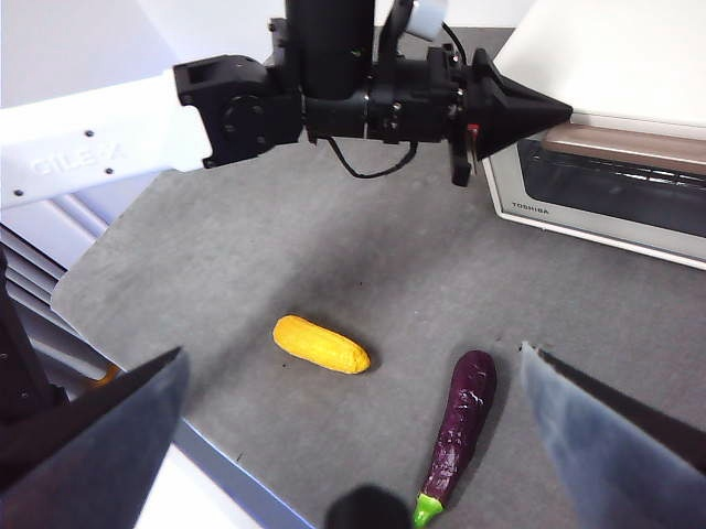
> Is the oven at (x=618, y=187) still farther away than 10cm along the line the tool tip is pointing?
Yep.
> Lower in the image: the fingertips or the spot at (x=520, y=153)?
The fingertips.
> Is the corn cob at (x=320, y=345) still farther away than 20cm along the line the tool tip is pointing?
Yep.
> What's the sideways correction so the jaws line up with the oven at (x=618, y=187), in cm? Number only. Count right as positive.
23.2
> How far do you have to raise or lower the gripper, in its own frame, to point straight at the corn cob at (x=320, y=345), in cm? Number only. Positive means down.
21.7
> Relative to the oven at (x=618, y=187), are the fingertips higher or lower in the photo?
Lower.
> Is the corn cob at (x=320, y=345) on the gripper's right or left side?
left
